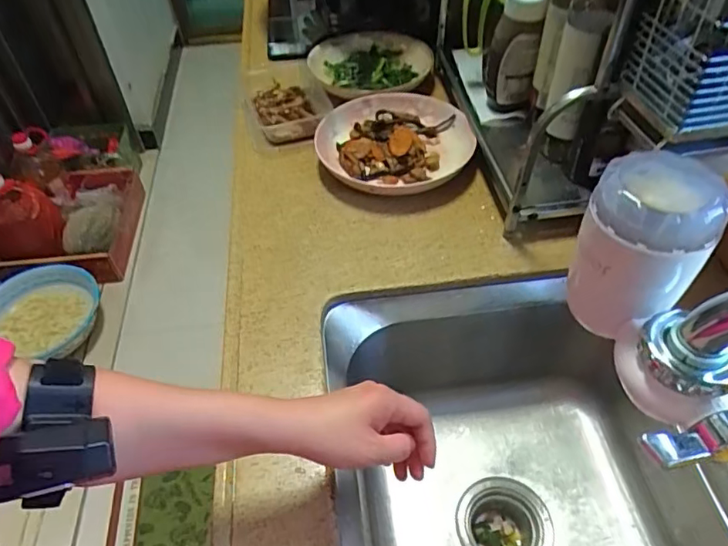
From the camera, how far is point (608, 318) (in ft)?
1.02

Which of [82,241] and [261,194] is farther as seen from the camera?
[82,241]

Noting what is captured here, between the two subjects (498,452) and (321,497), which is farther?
(498,452)

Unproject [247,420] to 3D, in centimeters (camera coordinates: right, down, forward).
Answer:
(-7.8, 9.9, 36.2)

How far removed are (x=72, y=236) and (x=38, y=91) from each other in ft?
1.67

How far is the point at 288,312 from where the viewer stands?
0.58 metres

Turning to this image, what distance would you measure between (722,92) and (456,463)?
0.48 meters

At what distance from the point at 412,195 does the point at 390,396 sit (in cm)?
33.7

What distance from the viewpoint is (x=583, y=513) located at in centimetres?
62.7

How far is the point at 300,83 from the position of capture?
83.5 cm

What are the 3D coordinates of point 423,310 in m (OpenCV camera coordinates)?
(0.067, 0.042, 0.610)

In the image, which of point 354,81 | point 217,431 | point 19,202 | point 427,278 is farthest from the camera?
point 19,202

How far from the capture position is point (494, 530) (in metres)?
0.67

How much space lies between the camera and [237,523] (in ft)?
1.43

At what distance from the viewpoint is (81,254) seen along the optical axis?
149.4 centimetres

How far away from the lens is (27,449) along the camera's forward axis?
0.28m

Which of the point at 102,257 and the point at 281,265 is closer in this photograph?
the point at 281,265

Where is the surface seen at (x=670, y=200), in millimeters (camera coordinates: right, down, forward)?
(154, -37, 276)

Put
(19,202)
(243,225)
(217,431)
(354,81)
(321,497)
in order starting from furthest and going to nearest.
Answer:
(19,202)
(354,81)
(243,225)
(321,497)
(217,431)

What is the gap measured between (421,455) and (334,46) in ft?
2.44

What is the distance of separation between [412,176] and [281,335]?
0.27 m

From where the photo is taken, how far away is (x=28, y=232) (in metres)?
1.43

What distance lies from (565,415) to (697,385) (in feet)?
1.48
